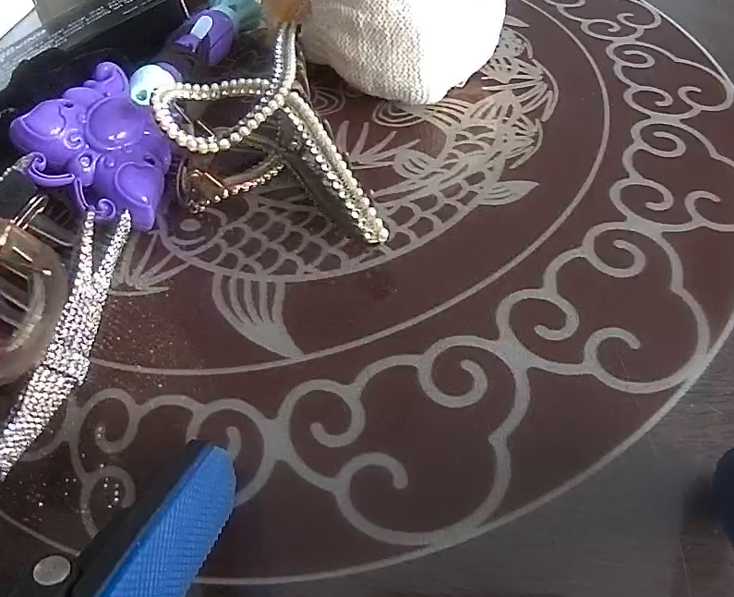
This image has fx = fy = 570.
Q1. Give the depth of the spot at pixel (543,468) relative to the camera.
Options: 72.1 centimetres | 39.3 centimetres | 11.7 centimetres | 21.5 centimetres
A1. 11.7 centimetres

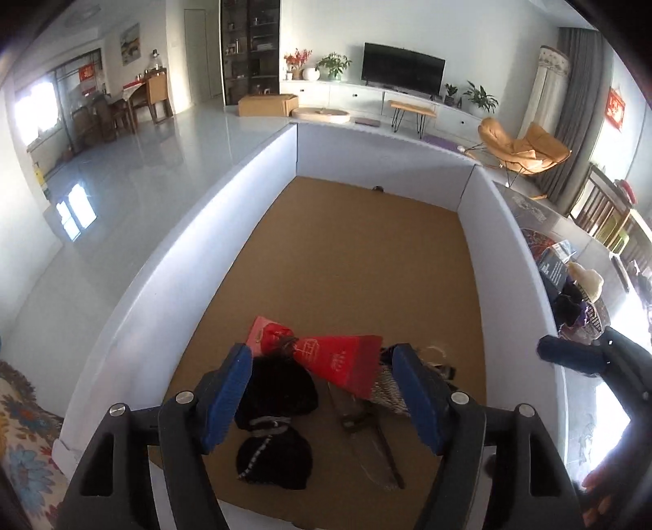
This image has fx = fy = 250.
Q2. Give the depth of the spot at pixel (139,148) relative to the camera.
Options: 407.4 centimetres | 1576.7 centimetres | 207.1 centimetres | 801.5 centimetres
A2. 207.1 centimetres

